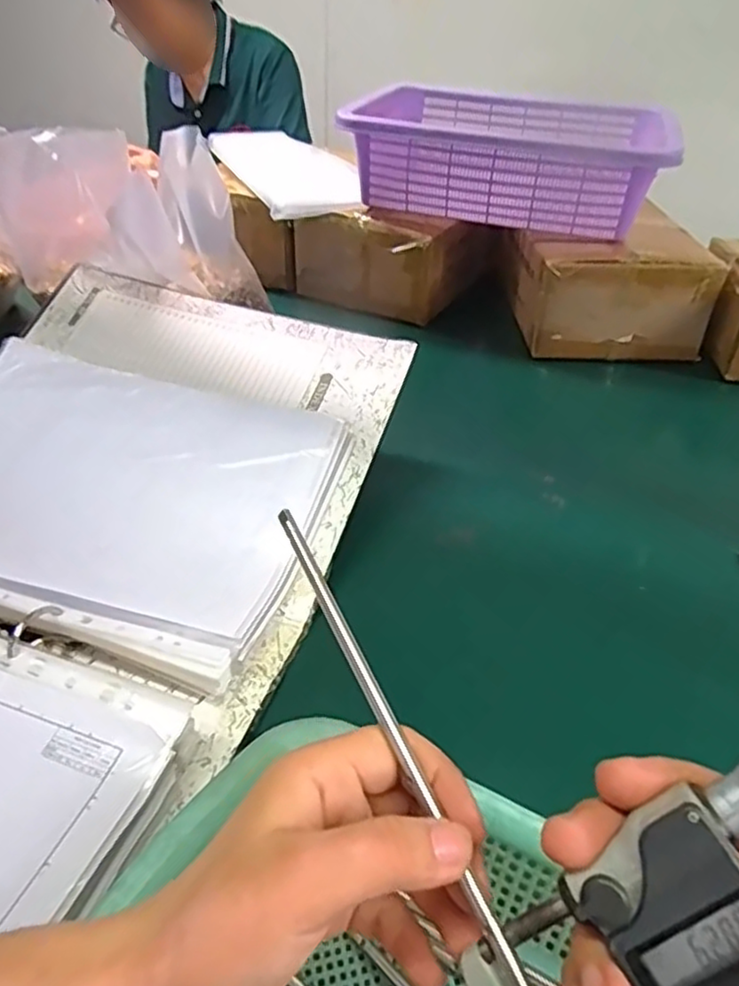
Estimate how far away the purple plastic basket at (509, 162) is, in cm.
83.6
